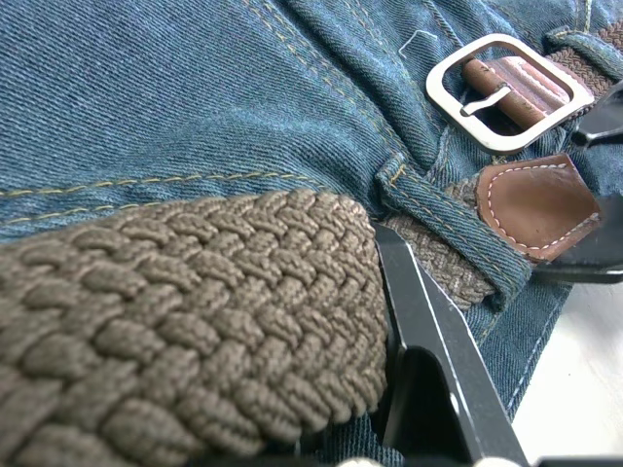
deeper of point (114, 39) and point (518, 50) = point (518, 50)
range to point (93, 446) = 36 mm
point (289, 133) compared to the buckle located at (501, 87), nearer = point (289, 133)
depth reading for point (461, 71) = 128 mm
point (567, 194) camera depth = 109 mm
